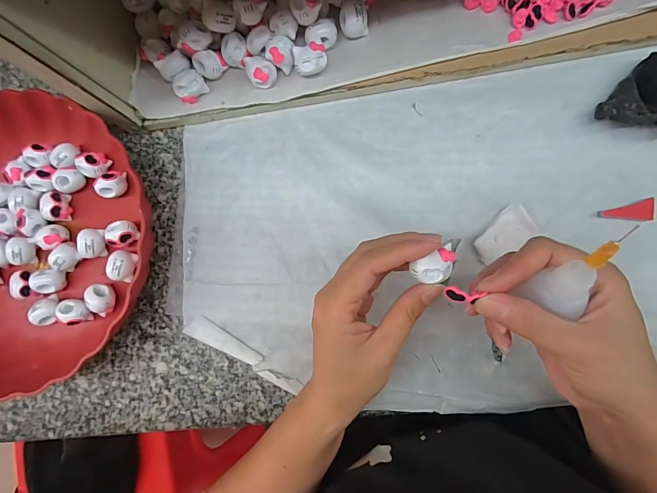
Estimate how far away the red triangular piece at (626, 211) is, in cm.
25.6
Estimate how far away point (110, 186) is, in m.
0.299
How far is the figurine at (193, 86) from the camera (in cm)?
29.1
